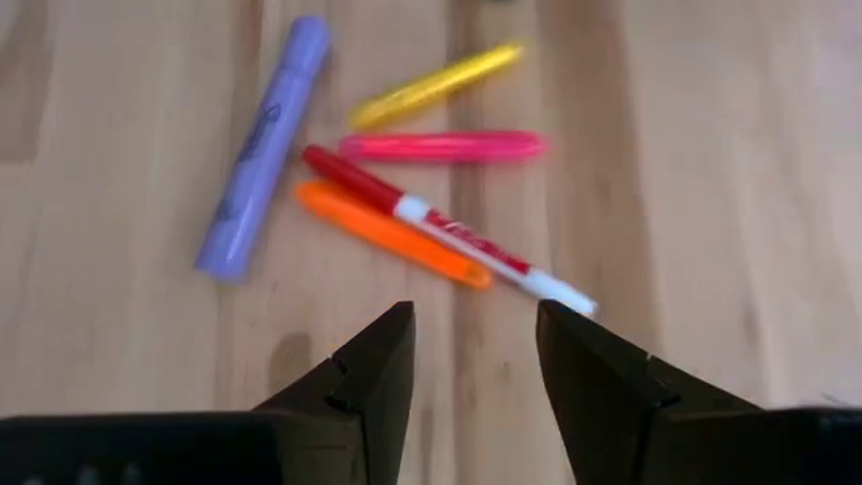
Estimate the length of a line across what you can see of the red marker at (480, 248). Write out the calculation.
True span ≈ 14.0 cm
Edges: (303, 151), (594, 311)
Span in pixels = √((594 − 303)² + (311 − 151)²) = 332 px
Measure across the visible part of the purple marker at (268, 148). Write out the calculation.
True span ≈ 1.7 cm
Edges: (247, 140), (286, 155)
Span in pixels = √((286 − 247)² + (155 − 140)²) = 42 px
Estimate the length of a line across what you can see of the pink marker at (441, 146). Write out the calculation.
True span ≈ 9.1 cm
Edges: (340, 146), (546, 146)
Span in pixels = 546 − 340 = 206 px
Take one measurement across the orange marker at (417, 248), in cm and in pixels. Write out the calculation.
True span ≈ 8.9 cm
Edges: (299, 185), (486, 286)
Span in pixels = √((486 − 299)² + (286 − 185)²) = 213 px
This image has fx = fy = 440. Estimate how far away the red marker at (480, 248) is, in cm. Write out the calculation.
Distance = focal length × true span / span in pixels = 440 × 14.0 / 332 = 18.6 cm
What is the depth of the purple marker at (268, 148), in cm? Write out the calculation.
Distance = focal length × true span / span in pixels = 440 × 1.7 / 42 = 17.8 cm
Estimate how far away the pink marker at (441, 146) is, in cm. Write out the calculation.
Distance = focal length × true span / span in pixels = 440 × 9.1 / 206 = 19.4 cm
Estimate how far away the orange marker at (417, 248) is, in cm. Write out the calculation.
Distance = focal length × true span / span in pixels = 440 × 8.9 / 213 = 18.4 cm
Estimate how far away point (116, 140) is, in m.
0.192
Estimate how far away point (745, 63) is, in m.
0.211
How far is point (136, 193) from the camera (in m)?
0.188
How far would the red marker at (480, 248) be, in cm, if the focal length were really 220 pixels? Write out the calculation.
Distance = focal length × true span / span in pixels = 220 × 14.0 / 332 = 9.3 cm
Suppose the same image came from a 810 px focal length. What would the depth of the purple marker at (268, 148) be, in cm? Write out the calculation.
Distance = focal length × true span / span in pixels = 810 × 1.7 / 42 = 32.8 cm
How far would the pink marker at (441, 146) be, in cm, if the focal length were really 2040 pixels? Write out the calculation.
Distance = focal length × true span / span in pixels = 2040 × 9.1 / 206 = 90.1 cm
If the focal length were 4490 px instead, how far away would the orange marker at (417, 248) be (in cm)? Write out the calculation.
Distance = focal length × true span / span in pixels = 4490 × 8.9 / 213 = 187.6 cm
